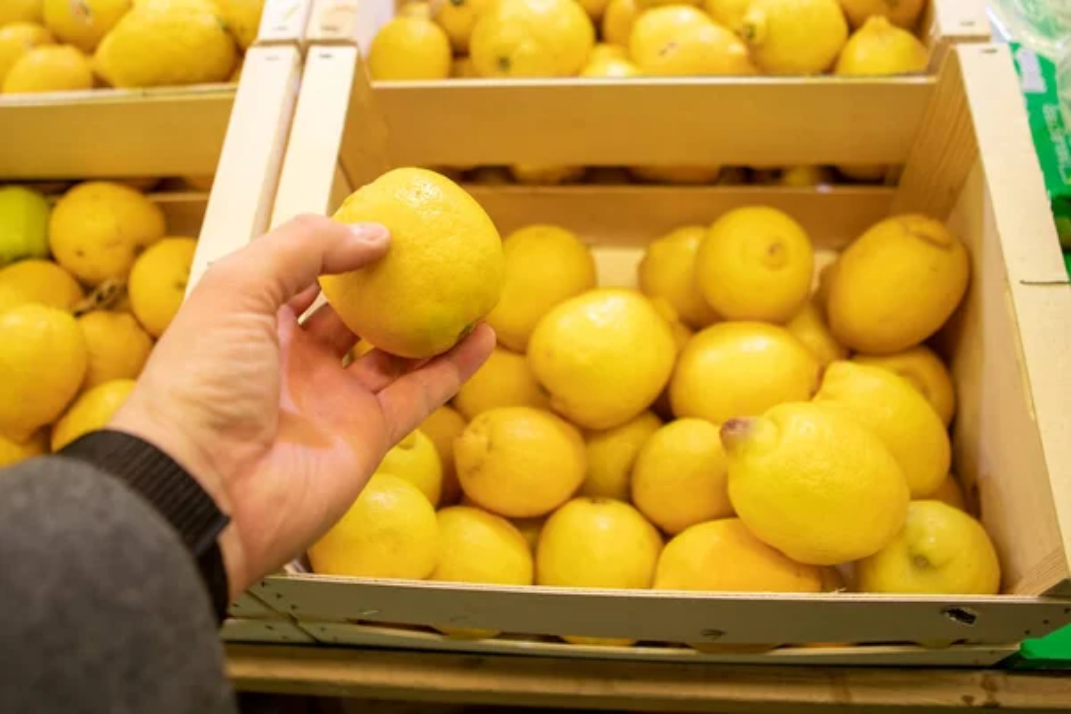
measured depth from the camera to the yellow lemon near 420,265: 44 cm
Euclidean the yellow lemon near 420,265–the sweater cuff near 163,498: 13 cm
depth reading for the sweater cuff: 39 cm
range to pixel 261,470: 46 cm
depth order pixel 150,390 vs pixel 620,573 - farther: pixel 620,573
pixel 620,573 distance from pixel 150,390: 25 cm
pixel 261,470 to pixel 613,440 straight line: 23 cm
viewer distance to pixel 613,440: 64 cm
